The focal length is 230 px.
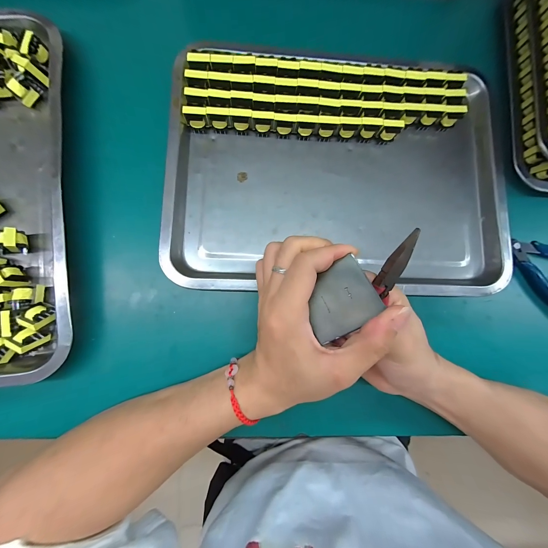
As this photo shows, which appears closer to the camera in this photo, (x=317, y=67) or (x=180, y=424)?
(x=180, y=424)

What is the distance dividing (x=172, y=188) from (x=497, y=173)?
0.369m

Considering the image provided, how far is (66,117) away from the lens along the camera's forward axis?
0.244 meters

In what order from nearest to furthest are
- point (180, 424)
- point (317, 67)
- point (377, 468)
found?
point (180, 424) < point (317, 67) < point (377, 468)

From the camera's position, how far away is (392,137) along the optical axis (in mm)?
269

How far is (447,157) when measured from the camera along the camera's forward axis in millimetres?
286

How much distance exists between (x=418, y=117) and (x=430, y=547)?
44.2 cm

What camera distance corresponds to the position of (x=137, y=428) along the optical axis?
179 mm

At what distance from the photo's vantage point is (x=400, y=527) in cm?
23.6

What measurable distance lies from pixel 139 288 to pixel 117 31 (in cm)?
39.3

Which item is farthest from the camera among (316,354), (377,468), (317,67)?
(377,468)

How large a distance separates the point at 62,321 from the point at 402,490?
16.17 inches

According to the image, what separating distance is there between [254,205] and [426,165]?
0.715 ft

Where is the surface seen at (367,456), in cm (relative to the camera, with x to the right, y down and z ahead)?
(13.3, 25.9, 32.7)

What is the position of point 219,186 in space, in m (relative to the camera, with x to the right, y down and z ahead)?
(-0.062, -0.100, 0.263)

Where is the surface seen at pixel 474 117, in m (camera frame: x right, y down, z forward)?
(0.245, -0.191, 0.281)

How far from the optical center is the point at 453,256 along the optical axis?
27.6 cm

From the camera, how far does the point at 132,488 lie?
176 millimetres

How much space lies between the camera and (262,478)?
29.2cm

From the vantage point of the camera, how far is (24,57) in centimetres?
24.1

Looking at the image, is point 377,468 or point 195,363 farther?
point 377,468

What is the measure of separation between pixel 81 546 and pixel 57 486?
4.7cm
